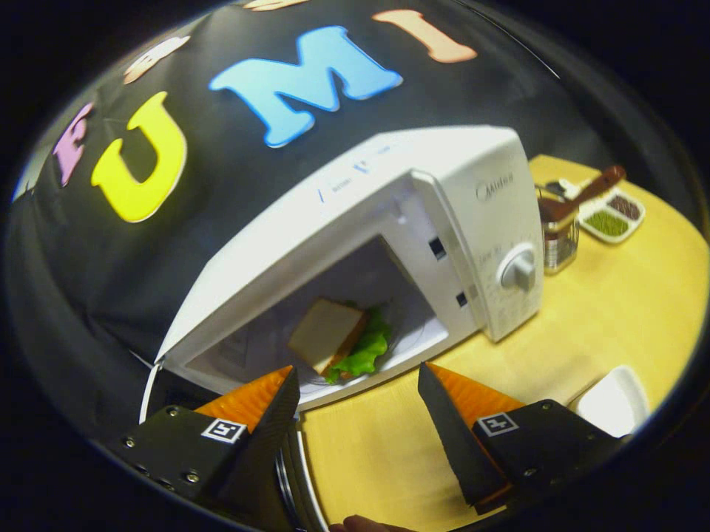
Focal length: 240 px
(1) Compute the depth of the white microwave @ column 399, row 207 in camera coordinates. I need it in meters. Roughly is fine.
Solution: 0.14
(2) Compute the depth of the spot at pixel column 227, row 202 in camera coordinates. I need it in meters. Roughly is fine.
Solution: 0.40
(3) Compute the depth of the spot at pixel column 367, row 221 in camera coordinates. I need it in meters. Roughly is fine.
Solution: 0.14
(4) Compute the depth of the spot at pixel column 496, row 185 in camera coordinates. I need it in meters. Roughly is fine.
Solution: 0.12
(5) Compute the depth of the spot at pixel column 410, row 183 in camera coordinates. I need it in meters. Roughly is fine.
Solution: 0.14
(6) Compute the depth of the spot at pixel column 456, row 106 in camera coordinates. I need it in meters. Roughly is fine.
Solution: 0.37
